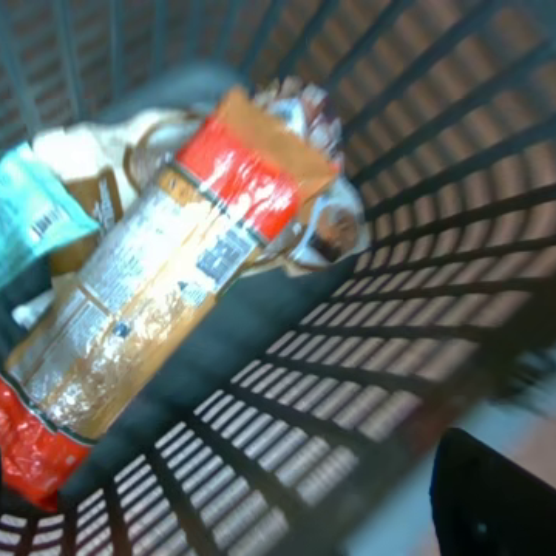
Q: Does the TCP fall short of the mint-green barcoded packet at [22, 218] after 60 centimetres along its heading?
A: no
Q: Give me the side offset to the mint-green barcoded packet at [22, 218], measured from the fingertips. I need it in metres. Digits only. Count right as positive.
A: -0.130
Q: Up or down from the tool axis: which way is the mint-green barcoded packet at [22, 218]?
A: down
